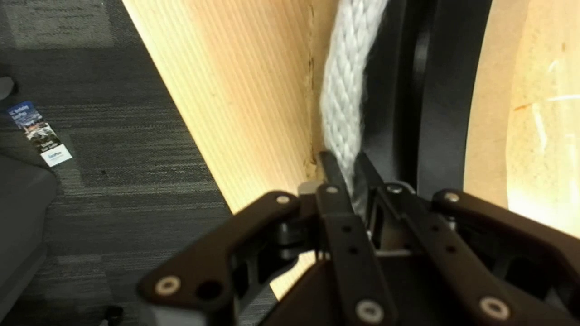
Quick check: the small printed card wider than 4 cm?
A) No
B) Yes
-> B) Yes
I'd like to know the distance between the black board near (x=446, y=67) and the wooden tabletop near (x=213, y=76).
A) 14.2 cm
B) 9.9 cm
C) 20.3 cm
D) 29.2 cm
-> A) 14.2 cm
